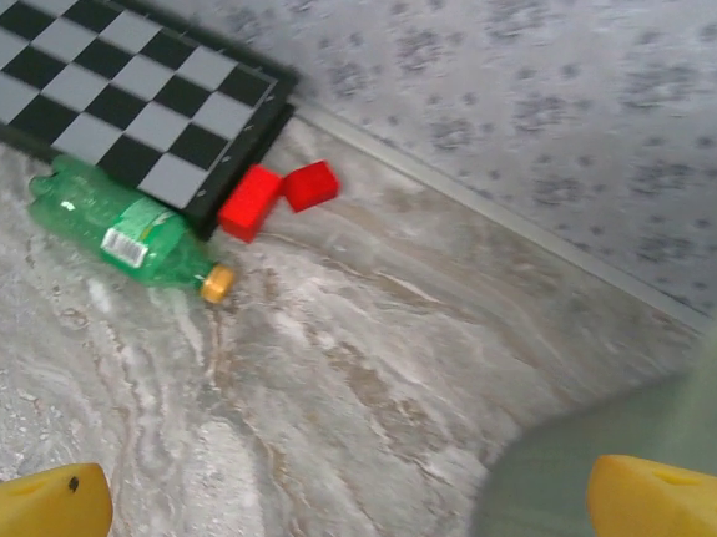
The forward distance from the fingertips along the tool axis to the green bottle at (139, 236) is 27.2 centimeters.
For the fingertips to be even with the red block at (241, 217), the arm must advance 32.8 centimeters.
In the pointing direction, the distance still to close between the jaws and the chessboard at (127, 90) is 39.2 centimeters.
Aligning the TCP with the chessboard at (127, 90) requires a shift to the left.
For the fingertips to be even with the cap at (216, 285), the arm must advance 27.8 centimeters.
